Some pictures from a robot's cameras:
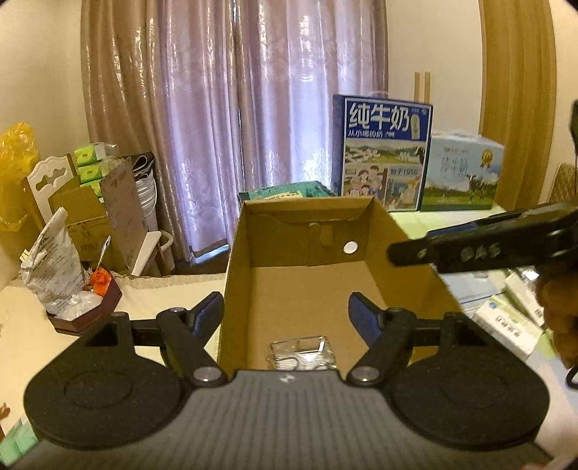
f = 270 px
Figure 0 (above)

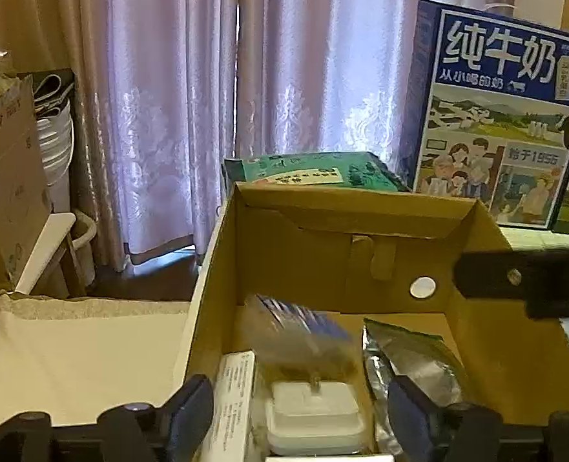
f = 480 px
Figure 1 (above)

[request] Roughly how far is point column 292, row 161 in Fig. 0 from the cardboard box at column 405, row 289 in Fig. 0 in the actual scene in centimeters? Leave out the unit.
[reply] 131.5
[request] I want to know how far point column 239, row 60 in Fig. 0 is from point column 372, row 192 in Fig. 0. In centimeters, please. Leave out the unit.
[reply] 110.0
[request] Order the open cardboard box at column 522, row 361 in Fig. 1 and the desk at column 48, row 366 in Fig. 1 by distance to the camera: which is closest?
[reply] open cardboard box
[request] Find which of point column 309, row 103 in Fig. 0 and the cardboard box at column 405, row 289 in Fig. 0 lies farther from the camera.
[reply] point column 309, row 103 in Fig. 0
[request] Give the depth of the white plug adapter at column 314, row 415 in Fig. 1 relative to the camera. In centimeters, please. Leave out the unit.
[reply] 30.2
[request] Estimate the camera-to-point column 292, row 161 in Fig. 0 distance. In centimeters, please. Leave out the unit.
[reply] 153.6
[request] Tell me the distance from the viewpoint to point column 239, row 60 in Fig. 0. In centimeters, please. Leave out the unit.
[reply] 120.4
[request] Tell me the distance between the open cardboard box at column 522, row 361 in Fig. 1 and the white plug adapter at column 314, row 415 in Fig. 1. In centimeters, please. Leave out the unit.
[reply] 14.7
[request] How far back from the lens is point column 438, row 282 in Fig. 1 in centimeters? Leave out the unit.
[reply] 43.7
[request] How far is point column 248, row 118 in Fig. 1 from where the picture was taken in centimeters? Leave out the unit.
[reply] 149.2
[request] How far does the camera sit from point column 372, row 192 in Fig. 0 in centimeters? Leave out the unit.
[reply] 61.9
